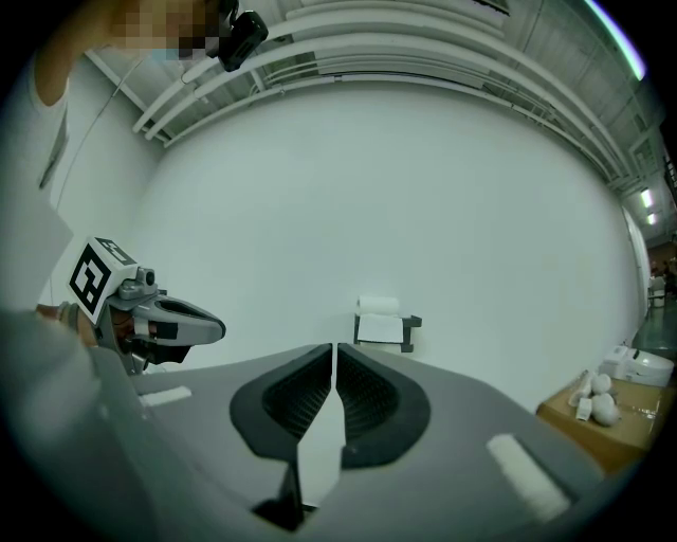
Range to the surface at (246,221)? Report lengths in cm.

Around 58.0 centimetres

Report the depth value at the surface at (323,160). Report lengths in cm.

Around 59.0 centimetres

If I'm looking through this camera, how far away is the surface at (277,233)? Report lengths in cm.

Around 54.7 centimetres

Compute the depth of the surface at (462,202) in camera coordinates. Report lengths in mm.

Around 476 millimetres

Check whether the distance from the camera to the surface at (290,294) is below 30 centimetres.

No

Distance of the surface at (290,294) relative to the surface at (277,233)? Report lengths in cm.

Around 22.5 centimetres

